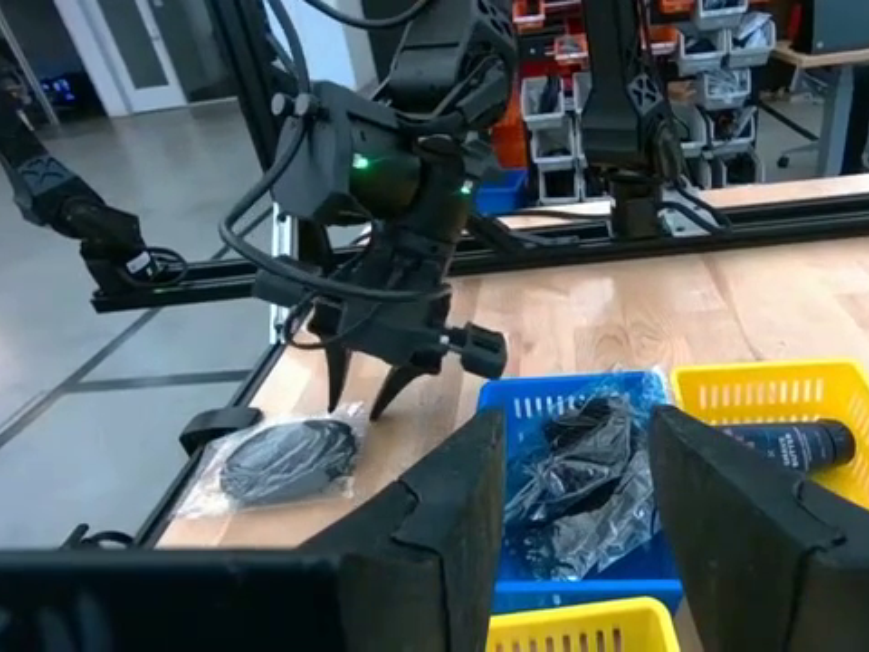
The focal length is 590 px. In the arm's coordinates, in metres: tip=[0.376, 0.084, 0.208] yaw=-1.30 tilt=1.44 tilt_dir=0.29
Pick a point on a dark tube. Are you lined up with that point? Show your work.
Dark tube: at (777, 441)
Where the gripper would land if it went straight down: below the image
Gap right in the image ≈ 0.113 m
Gap up in the image ≈ 0.173 m
Image right, in the arm's axes = (cos(yaw), sin(yaw)) = (cos(-1.30), sin(-1.30)) = (0.267, -0.964)
Image up, in the arm's axes = (-sin(yaw), cos(yaw)) = (0.964, 0.267)
Move = gap right × image right + gap up × image up = 0.113 × (0.267, -0.964) + 0.173 × (0.964, 0.267) = (0.197, -0.063) m
Target = tip + move = (0.376, 0.084) + (0.197, -0.063) = (0.573, 0.021) m
Distance to move = √(0.197² + (-0.063)²) = 0.207 m
Lined up (within 0.02 m)? 0.207 ≥ 0.02, so no
